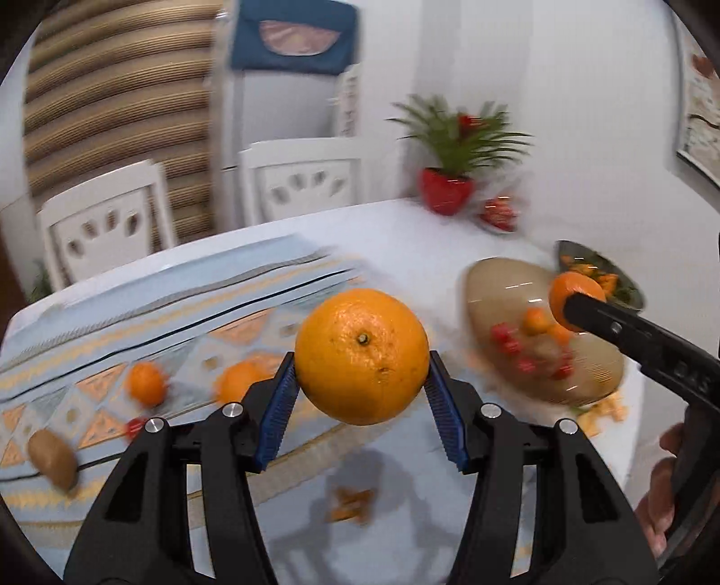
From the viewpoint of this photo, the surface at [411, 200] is 81 centimetres away.
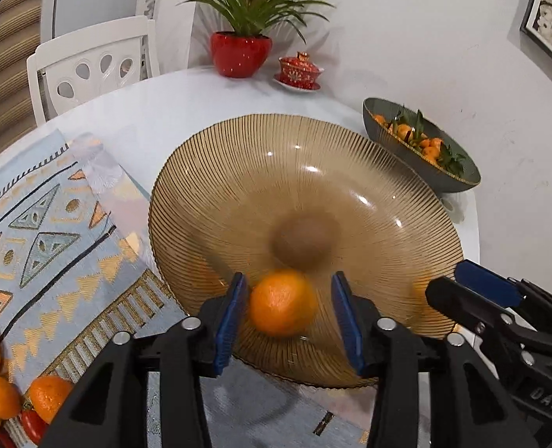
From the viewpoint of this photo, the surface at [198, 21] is 44 centimetres away.
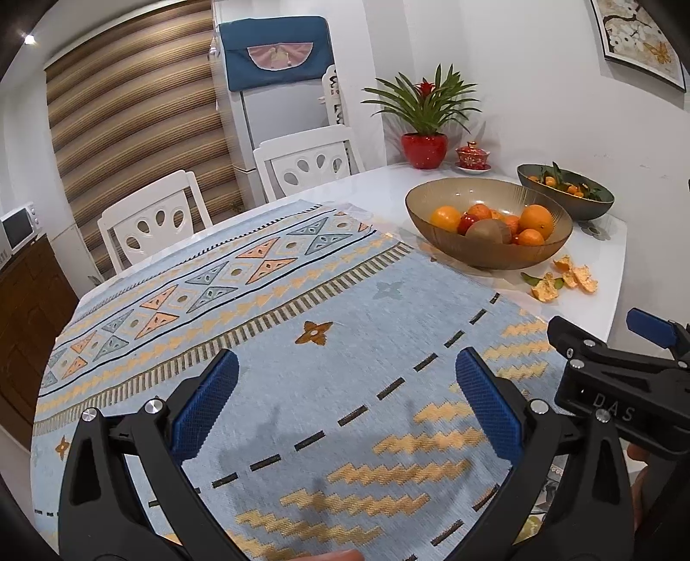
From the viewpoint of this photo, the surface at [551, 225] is 31 centimetres away.
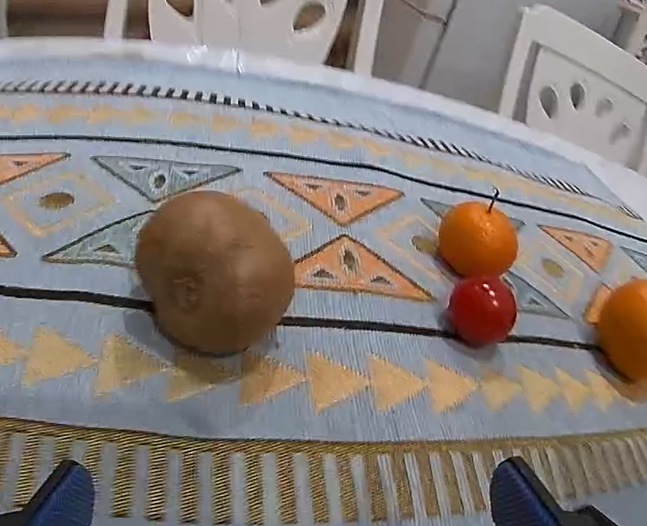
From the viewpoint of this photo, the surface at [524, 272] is 29 centimetres away.
